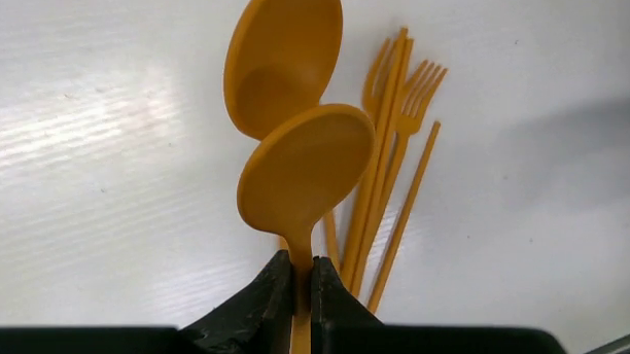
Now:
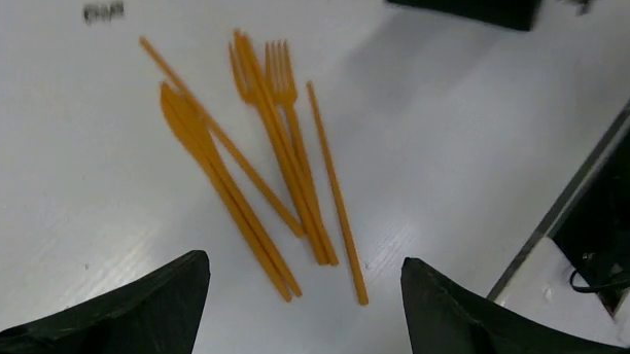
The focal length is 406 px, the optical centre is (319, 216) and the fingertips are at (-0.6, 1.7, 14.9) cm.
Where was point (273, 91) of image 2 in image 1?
[400, 110]
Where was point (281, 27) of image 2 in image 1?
[455, 54]
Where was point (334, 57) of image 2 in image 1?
[493, 117]
